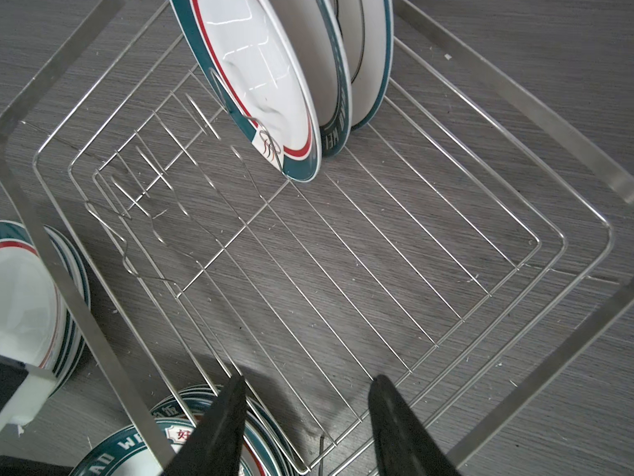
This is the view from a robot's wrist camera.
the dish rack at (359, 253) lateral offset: 2.1in right
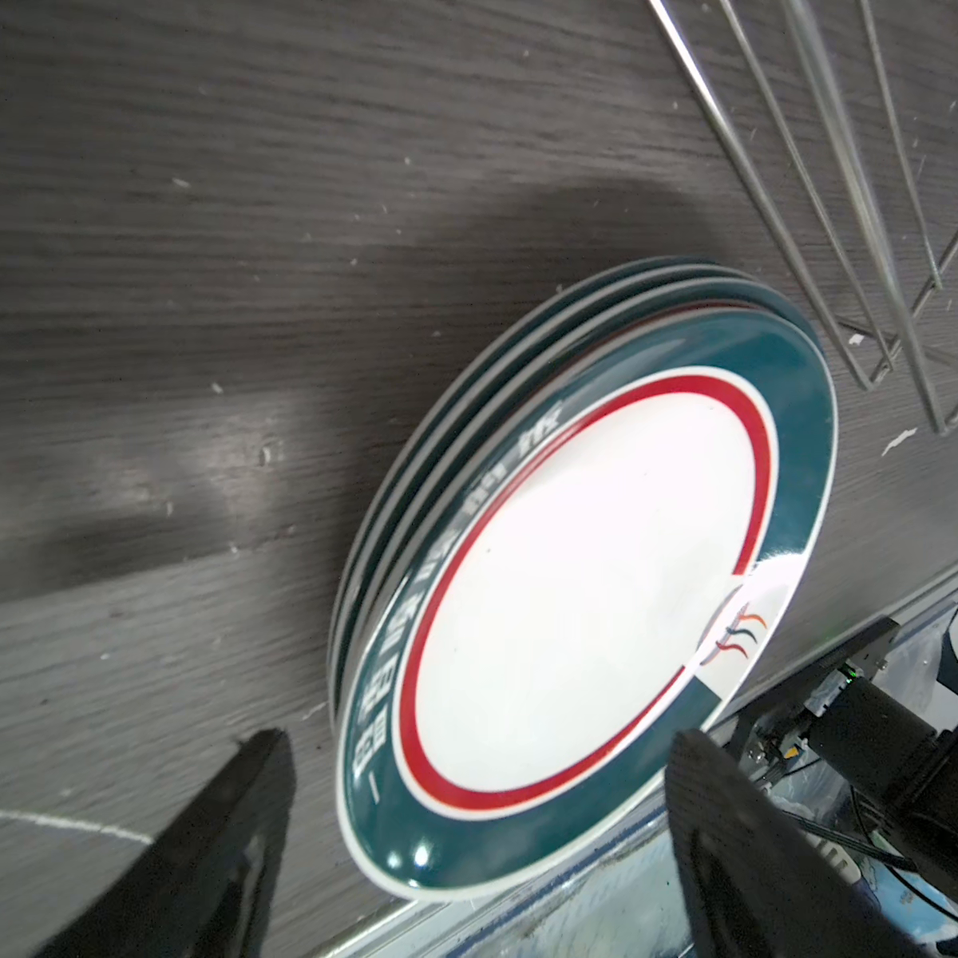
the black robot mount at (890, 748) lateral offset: 11.0in right
